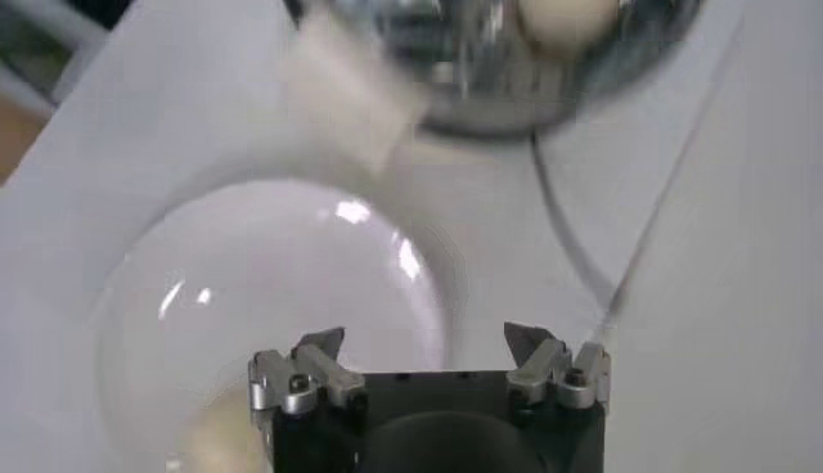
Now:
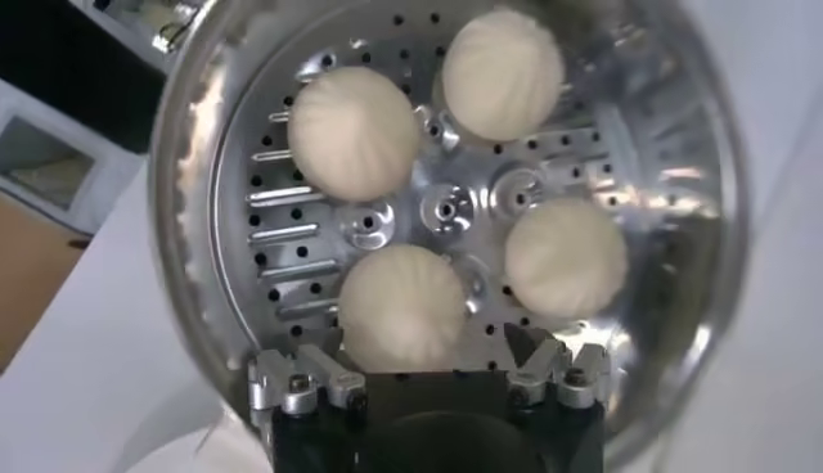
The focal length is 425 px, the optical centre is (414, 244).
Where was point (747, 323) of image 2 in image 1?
[706, 155]
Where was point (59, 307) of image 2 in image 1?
[92, 77]
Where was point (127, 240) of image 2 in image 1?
[157, 21]
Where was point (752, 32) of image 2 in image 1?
out of view
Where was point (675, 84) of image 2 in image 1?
out of view
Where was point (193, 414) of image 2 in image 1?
[221, 188]
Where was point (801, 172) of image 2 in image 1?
[755, 30]
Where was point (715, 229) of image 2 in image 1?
out of view
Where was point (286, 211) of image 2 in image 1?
out of view
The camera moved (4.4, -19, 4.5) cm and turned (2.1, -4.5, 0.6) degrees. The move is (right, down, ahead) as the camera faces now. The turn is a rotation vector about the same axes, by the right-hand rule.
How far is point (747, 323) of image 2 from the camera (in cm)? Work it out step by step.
In image 1: (706, 155)
Lens distortion: small
Corrected for the turn = (706, 155) rotated by (-2.1, 4.5, -0.6) degrees = (755, 163)
Shift in y = 163 − 323 = -160 px
Pixels from centre = 163 − 244 = -81 px
Depth = (focal length × move down − pixels from centre × move ahead) / shift = (425 × (-19) − (-81) × 4.5) / (-160) = (-8075 − (-364.5)) / (-160) = -7710.5 / (-160) = 48.2 cm
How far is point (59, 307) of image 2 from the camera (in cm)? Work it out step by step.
In image 1: (92, 77)
Lens distortion: small
Corrected for the turn = (92, 77) rotated by (-2.1, 4.5, -0.6) degrees = (144, 106)
Shift in y = 106 − 307 = -201 px
Pixels from centre = 106 − 244 = -138 px
Depth = (focal length × move down − pixels from centre × move ahead) / shift = (425 × (-19) − (-138) × 4.5) / (-201) = (-8075 − (-621)) / (-201) = -7454 / (-201) = 37.1 cm
